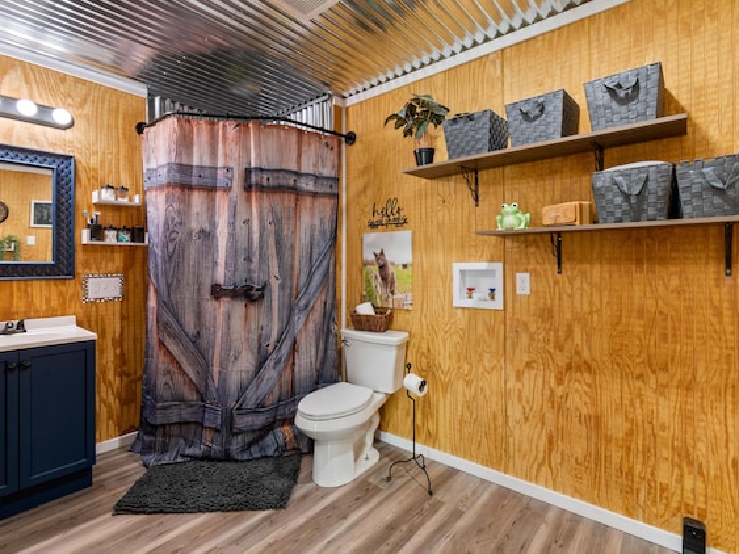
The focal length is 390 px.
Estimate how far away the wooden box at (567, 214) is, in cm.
181.6
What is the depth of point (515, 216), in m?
2.006
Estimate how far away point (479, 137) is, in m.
2.104
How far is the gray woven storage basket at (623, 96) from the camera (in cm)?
164.6
